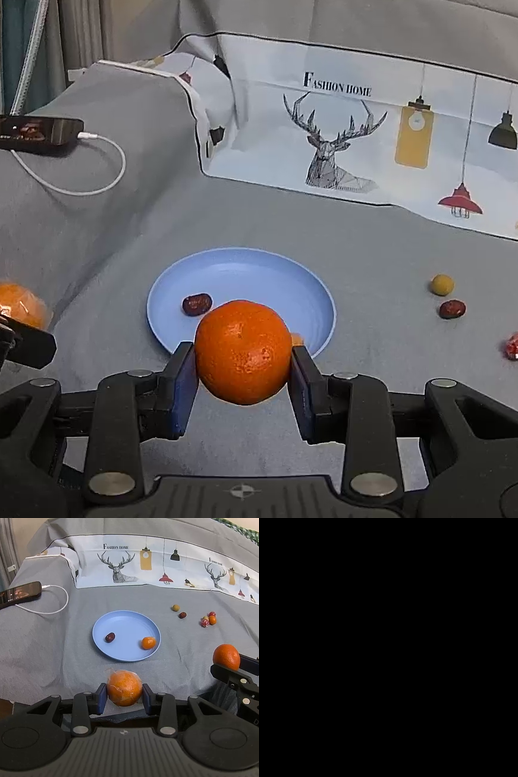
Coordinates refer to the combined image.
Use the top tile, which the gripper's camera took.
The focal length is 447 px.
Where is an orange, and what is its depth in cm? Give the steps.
Position in the image: (246, 352)
Edges: (195, 345), (290, 360)
Apparent span = √((290 − 195)² + (360 − 345)²) = 96 px
True span ≈ 3.0 cm
Distance from the camera = focal length × true span / apparent span = 447 × 3.0 / 96 = 14.0 cm
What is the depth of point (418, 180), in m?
0.732
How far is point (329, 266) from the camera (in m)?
0.572
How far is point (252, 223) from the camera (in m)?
0.647
